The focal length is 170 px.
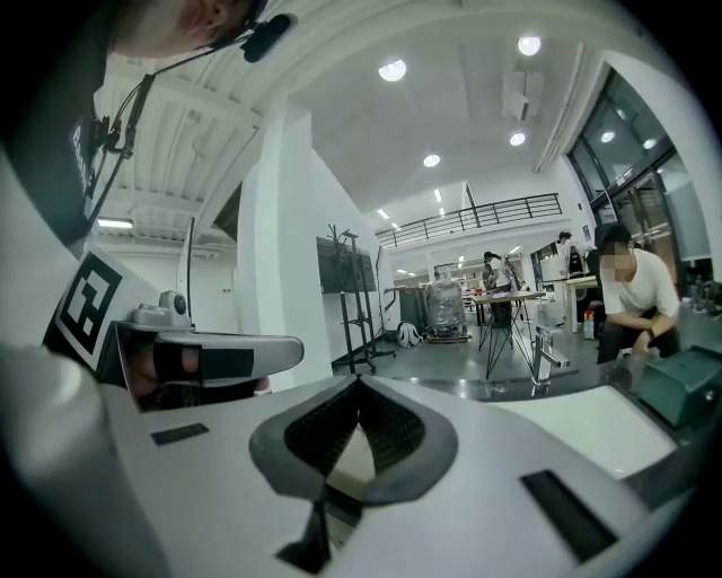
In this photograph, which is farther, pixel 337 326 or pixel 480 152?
pixel 480 152

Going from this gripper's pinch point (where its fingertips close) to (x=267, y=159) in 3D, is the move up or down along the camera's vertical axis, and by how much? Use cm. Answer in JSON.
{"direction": "up", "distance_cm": 77.6}

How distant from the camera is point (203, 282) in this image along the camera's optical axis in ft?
8.845

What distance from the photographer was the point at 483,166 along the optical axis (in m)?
4.267

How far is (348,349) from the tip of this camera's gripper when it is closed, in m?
1.711

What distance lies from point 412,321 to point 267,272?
274.5 cm

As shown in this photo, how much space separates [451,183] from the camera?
509.2 centimetres

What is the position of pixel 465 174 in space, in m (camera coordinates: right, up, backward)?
(3.618, 4.020, -4.665)

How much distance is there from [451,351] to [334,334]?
163.3cm

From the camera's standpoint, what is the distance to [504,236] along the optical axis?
13.909 ft

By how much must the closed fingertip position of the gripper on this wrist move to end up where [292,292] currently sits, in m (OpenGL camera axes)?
(-0.278, 0.043, -0.580)

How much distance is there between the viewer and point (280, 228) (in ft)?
2.173

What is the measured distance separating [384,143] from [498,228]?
14.033ft

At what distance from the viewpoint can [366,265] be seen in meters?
2.427

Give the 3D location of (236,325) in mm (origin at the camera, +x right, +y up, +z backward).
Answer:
(-2781, -784, -3285)

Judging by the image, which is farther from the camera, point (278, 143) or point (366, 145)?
point (366, 145)

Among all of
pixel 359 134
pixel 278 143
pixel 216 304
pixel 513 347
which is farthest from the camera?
pixel 359 134

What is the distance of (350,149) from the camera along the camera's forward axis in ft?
13.366

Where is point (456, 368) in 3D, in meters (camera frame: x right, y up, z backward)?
(1.045, -0.851, -1.624)

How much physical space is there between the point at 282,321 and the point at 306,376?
0.875 feet

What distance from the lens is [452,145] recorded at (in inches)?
156.16

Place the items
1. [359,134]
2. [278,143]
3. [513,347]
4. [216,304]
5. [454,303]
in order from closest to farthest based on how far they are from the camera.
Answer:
[278,143] → [513,347] → [454,303] → [216,304] → [359,134]

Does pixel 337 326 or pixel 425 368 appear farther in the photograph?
pixel 337 326

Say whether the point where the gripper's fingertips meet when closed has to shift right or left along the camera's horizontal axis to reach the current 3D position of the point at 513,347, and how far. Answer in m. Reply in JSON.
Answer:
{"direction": "right", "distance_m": 2.018}

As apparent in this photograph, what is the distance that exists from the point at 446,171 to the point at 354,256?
5686mm

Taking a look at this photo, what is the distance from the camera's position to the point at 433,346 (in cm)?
250.1

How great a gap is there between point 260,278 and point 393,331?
2.631 metres
